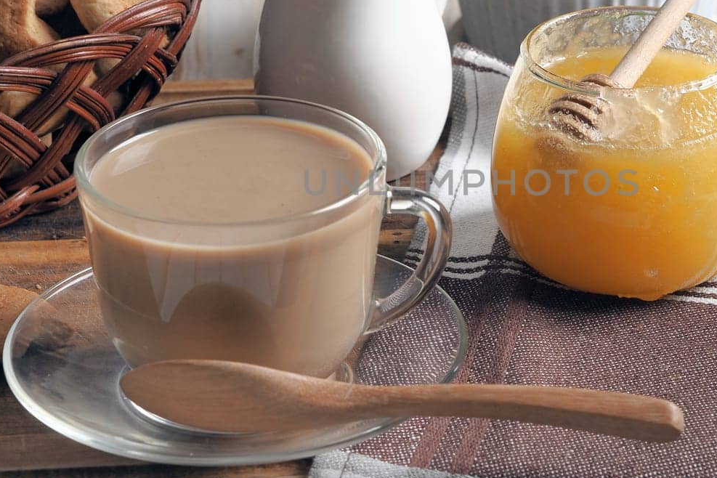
How wide does the hand have to open to take the glass cup of tea with milk, in centimetres? Number only. 7.7
What's the distance to the white ceramic pitcher from the camera position, in centimetres? Number only. 67.1
How long is the glass saucer from one end to the other, in centimetres? Number only. 13.6
Actual length of the wooden spoon located at (363, 402), please. Report lengths in centimetres. Number only. 15.8
